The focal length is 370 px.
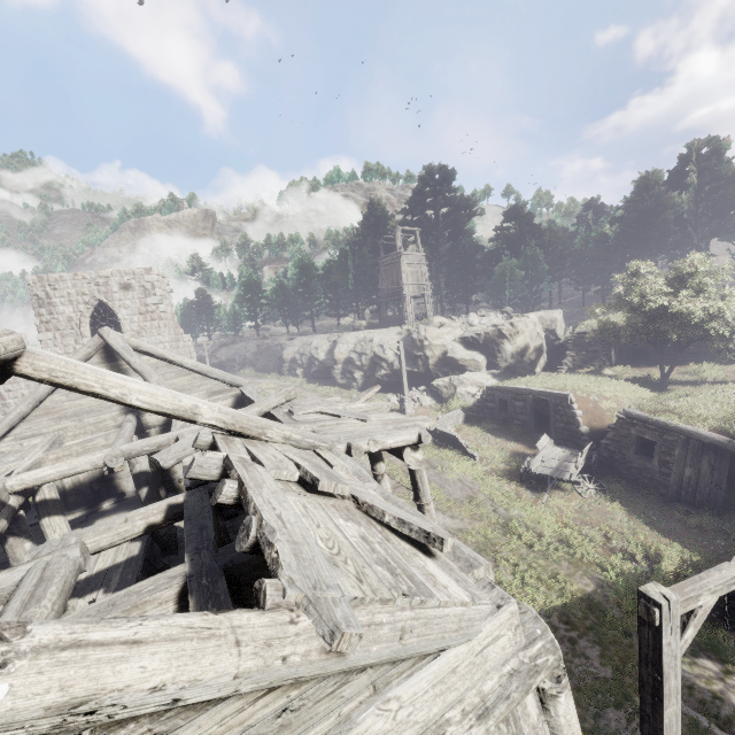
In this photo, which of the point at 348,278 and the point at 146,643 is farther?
the point at 348,278

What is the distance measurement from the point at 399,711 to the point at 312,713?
26.9 inches

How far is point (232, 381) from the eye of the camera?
15.1m

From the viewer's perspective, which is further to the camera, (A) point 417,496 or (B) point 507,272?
(B) point 507,272

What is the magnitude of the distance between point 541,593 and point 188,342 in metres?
23.9

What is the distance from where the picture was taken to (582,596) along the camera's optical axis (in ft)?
31.5

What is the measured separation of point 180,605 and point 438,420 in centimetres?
1770

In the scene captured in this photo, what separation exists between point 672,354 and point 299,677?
2999cm

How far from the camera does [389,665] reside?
2689 mm

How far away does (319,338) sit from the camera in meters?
39.7

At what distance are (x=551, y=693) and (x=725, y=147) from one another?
42656mm

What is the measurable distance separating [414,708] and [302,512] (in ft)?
5.96

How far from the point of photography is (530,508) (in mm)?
13336

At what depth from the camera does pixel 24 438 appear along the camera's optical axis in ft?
40.4

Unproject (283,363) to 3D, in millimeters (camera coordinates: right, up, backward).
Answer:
(-9417, 448, -41000)

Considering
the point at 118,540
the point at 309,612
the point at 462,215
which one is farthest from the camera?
the point at 462,215

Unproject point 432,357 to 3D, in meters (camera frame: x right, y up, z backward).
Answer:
(4.76, 0.72, -26.94)

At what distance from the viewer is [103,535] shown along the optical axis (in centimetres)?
577

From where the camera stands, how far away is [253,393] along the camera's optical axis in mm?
14180

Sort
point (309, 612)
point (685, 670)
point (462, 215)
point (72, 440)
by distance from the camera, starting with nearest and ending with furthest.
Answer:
point (309, 612) < point (685, 670) < point (72, 440) < point (462, 215)

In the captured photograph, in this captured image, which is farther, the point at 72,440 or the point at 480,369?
the point at 480,369

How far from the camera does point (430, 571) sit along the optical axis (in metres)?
3.50

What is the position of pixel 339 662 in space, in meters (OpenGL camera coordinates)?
(-0.18, -1.87, -2.33)
